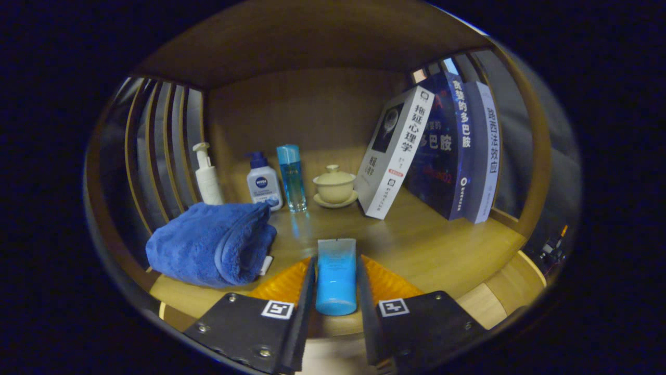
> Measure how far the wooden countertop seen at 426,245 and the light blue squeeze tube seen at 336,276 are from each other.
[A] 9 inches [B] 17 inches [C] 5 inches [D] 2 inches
C
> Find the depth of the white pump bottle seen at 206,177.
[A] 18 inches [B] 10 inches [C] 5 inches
B
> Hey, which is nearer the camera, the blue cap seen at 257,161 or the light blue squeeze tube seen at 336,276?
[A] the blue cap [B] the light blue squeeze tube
B
